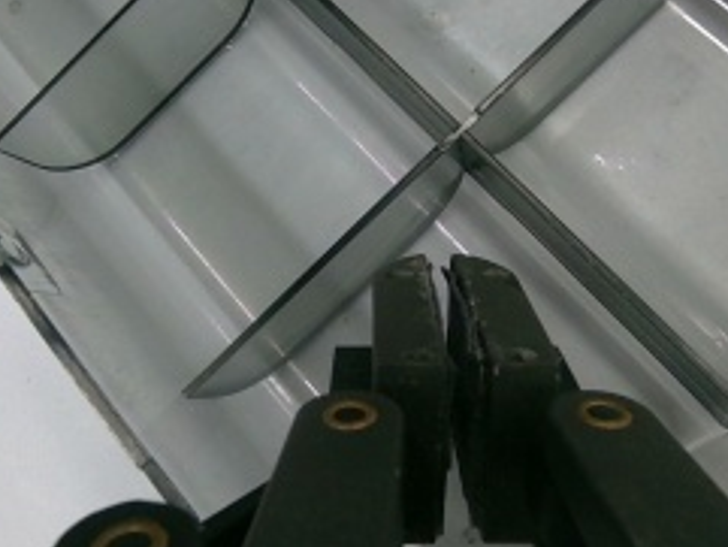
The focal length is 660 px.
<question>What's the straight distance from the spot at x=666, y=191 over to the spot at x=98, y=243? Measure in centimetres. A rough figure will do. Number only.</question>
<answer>11</answer>
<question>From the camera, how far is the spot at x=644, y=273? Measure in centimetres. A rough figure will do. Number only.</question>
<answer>11</answer>
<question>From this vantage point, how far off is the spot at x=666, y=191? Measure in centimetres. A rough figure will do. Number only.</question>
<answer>11</answer>
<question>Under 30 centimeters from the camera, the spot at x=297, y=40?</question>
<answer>Yes</answer>
